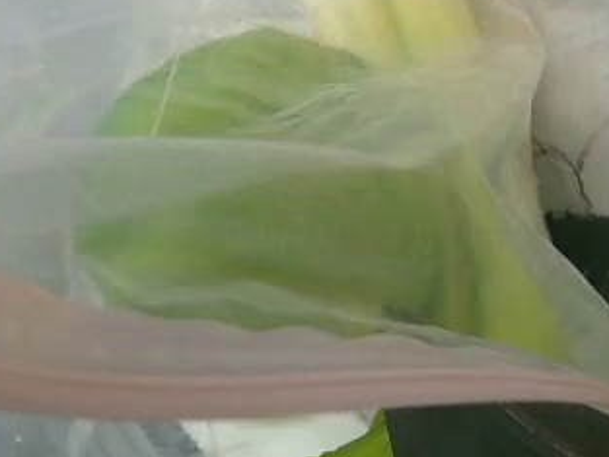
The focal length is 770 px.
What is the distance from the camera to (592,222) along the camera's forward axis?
224 mm

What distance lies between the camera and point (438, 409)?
0.116m

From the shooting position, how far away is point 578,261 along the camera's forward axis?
22.7 cm

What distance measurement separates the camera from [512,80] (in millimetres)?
229

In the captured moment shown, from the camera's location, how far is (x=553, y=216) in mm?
236

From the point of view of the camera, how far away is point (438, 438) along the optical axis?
0.116 metres

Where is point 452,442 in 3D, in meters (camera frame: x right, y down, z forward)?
(0.020, 0.030, 0.110)

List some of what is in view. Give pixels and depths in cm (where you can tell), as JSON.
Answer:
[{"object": "pale leek", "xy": [429, 30], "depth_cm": 23.3}, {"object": "zipper", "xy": [214, 366]}, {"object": "green lettuce", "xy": [253, 177]}]

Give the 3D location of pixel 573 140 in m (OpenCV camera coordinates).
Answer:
(0.078, -0.026, 0.236)

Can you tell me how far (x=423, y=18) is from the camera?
23.5 centimetres

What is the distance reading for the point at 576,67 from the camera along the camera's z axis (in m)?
0.235
